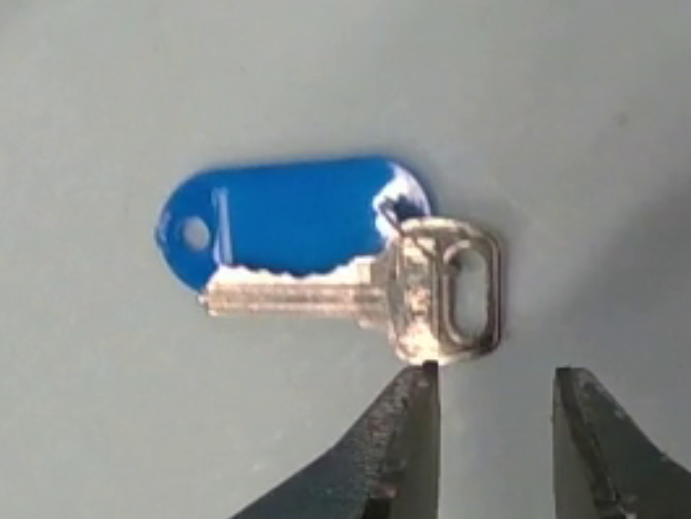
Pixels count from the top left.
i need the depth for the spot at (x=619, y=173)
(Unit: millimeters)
171 millimeters
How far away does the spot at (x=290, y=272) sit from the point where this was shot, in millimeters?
182 millimeters
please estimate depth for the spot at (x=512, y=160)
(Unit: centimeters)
17.5 centimeters
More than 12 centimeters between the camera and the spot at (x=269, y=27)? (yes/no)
Yes
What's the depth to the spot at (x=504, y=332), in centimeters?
17.5 centimeters
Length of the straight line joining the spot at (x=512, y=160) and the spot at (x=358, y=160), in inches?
1.0 inches
